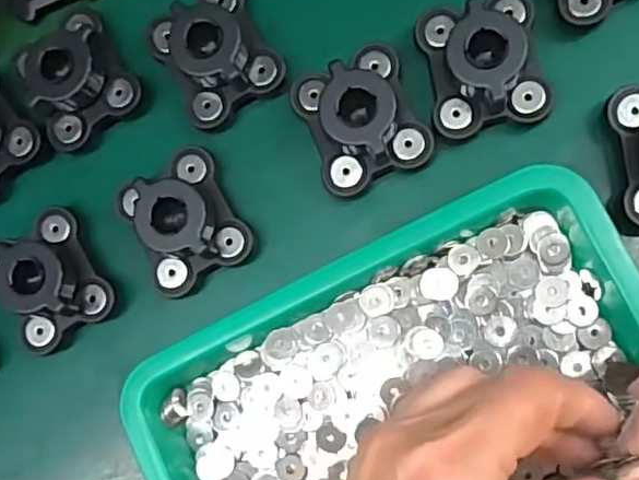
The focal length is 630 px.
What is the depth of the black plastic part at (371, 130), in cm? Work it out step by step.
Opposite edges: (362, 48), (417, 169)
Real span ≈ 5.8 cm
Span in pixels = √((417 - 362)² + (169 - 48)²) = 133 px
Depth = focal length · real span / span in pixels = 630 · 5.8 / 133 = 27.5 cm
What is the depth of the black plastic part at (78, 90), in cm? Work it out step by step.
Opposite edges: (68, 16), (130, 115)
Real span ≈ 5.5 cm
Span in pixels = √((130 - 68)² + (115 - 16)²) = 117 px
Depth = focal length · real span / span in pixels = 630 · 5.5 / 117 = 29.6 cm
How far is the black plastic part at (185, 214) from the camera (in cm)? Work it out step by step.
Opposite edges: (178, 152), (239, 265)
Real span ≈ 5.8 cm
Span in pixels = √((239 - 178)² + (265 - 152)²) = 128 px
Depth = focal length · real span / span in pixels = 630 · 5.8 / 128 = 28.5 cm
